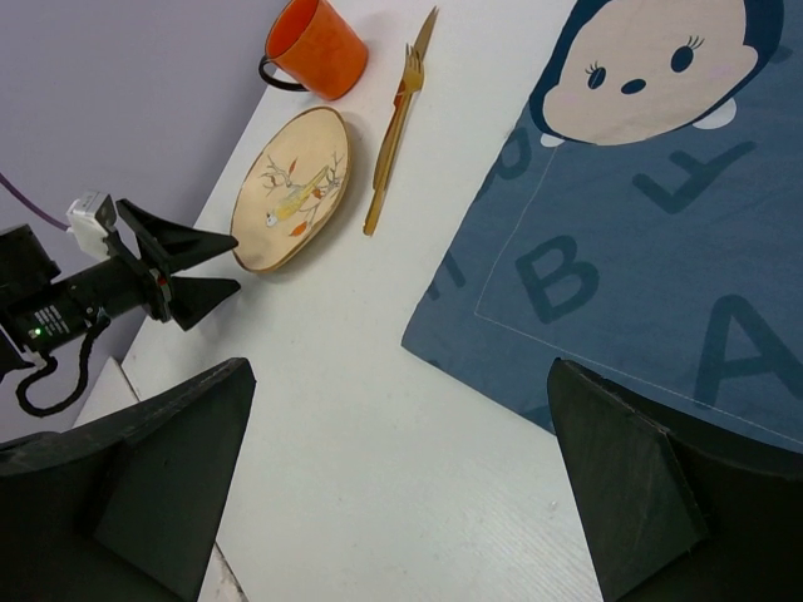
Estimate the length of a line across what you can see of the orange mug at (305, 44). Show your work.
Physical span ≈ 11.4 cm
Opposite edges: (268, 33), (365, 64)
Apparent span = √((365 - 268)² + (64 - 33)²) = 102 px
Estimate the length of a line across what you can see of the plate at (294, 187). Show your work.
Physical span ≈ 20.3 cm
Opposite edges: (241, 265), (340, 117)
Apparent span = √((340 - 241)² + (265 - 117)²) = 178 px
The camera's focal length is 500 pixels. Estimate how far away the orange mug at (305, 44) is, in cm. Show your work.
Depth = focal length × physical span / apparent span = 500 × 11.4 / 102 = 55.9 cm
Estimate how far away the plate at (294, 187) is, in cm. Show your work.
Depth = focal length × physical span / apparent span = 500 × 20.3 / 178 = 57.0 cm
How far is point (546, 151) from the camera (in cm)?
36.3
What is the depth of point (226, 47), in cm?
70.5
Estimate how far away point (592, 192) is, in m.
0.327
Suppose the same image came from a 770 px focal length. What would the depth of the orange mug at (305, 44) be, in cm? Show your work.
Depth = focal length × physical span / apparent span = 770 × 11.4 / 102 = 86.1 cm
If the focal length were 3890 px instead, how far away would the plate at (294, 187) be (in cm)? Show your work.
Depth = focal length × physical span / apparent span = 3890 × 20.3 / 178 = 443.6 cm
